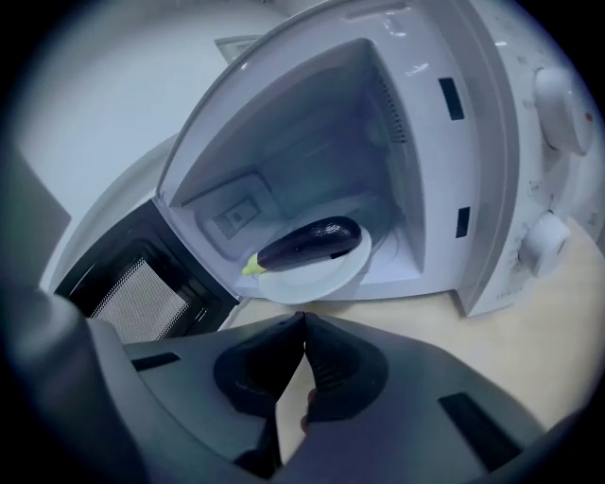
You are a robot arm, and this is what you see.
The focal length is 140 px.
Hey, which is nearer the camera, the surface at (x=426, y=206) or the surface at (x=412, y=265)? surface at (x=426, y=206)
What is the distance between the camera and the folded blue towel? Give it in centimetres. not in the image
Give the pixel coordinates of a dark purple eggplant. (x=307, y=242)
